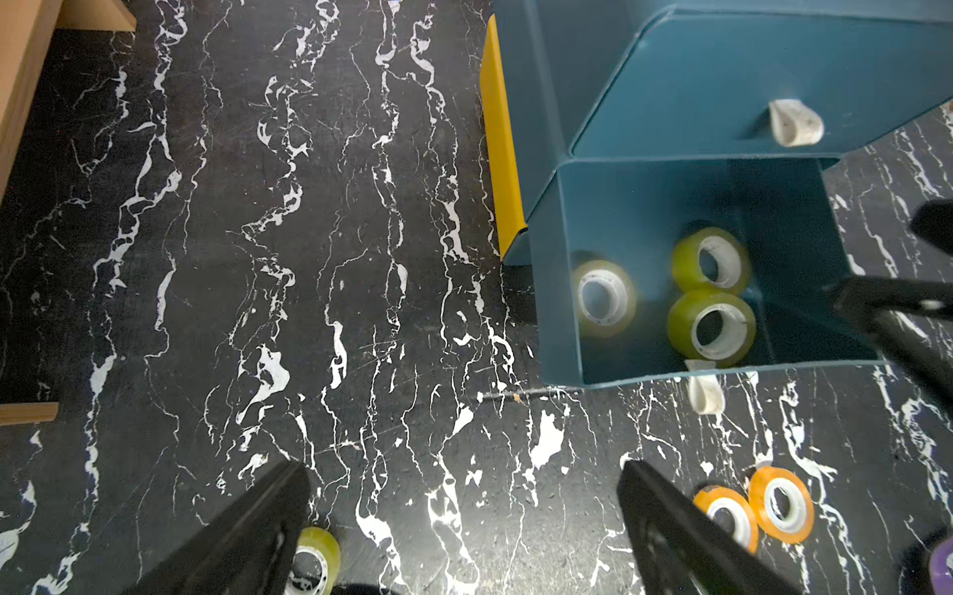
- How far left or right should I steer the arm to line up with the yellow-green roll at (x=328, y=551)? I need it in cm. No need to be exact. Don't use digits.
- Left ten centimetres.
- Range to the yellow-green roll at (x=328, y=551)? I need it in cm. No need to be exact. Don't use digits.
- Twenty-four centimetres.
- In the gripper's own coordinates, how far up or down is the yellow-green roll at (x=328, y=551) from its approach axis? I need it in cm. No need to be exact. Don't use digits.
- Down seventeen centimetres.
